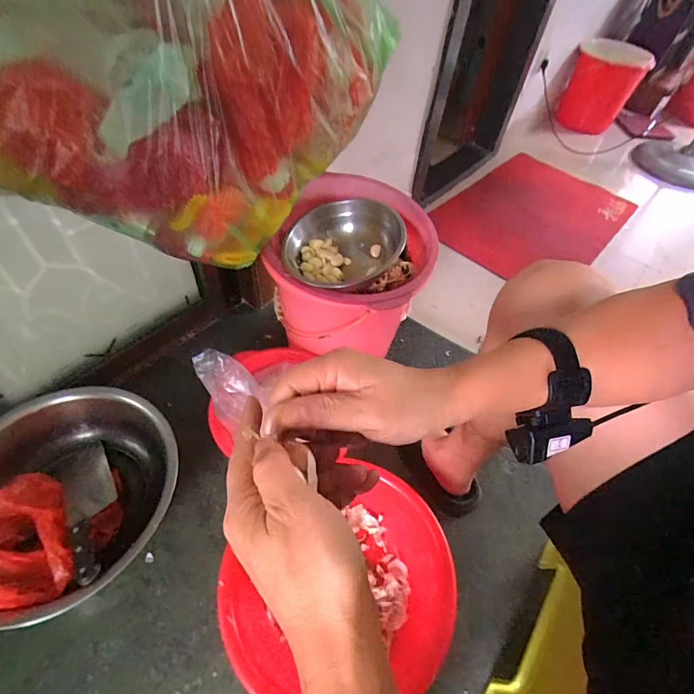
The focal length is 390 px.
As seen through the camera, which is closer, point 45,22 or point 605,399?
point 605,399

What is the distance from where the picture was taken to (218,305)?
98.0cm

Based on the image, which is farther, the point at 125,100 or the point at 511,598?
the point at 511,598

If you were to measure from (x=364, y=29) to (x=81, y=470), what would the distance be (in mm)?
866

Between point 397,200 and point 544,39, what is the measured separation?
202.7cm

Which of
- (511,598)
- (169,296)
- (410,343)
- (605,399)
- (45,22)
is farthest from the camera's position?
(410,343)

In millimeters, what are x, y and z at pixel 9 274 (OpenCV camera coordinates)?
(-527, -113, 606)

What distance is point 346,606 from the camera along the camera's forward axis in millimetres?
187

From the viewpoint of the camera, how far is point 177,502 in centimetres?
72.9

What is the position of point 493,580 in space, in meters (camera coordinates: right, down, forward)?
(0.265, 0.424, 0.704)

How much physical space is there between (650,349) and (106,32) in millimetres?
614

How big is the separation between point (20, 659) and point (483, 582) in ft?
2.472

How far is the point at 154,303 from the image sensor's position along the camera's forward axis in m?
0.867

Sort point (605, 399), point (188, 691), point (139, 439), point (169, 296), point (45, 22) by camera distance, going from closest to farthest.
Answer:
point (605, 399)
point (45, 22)
point (188, 691)
point (139, 439)
point (169, 296)

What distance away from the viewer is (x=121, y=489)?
2.296ft

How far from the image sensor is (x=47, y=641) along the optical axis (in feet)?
1.984

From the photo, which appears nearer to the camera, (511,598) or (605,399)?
(605,399)

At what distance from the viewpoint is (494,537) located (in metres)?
0.752

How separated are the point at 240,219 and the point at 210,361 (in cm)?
21.6

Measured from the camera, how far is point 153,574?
0.661 metres

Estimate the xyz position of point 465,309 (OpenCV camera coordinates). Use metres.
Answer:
(0.378, -0.121, 1.240)

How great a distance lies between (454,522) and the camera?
2.499 feet

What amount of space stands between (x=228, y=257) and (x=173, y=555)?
1.713ft
